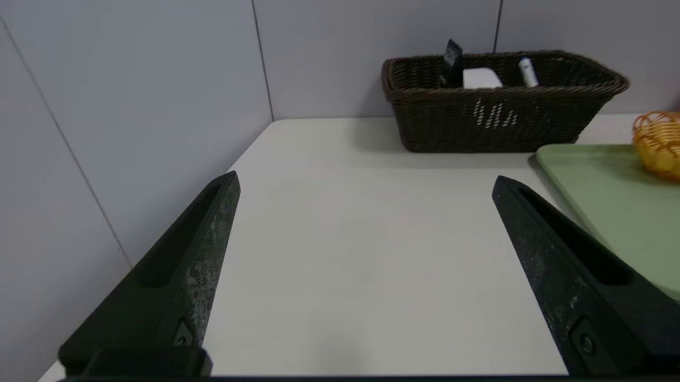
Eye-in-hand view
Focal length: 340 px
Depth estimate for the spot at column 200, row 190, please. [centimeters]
The depth is 46.7 centimeters.

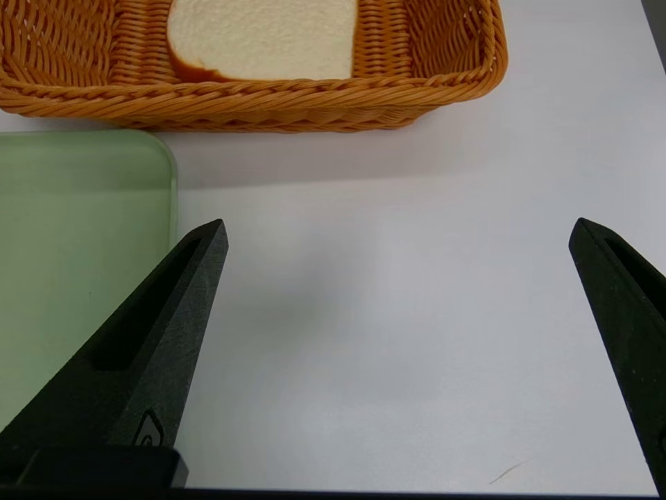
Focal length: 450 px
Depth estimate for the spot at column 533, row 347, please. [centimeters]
The depth is 29.7 centimeters.

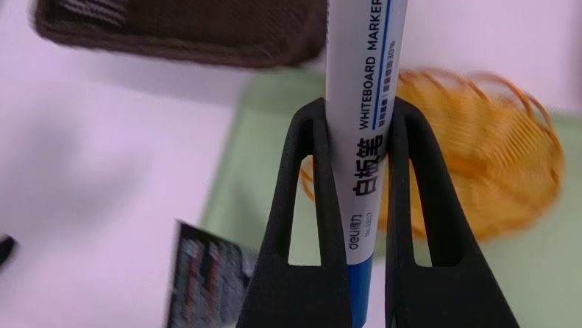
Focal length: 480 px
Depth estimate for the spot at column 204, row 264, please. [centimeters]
The depth is 31.3 centimeters.

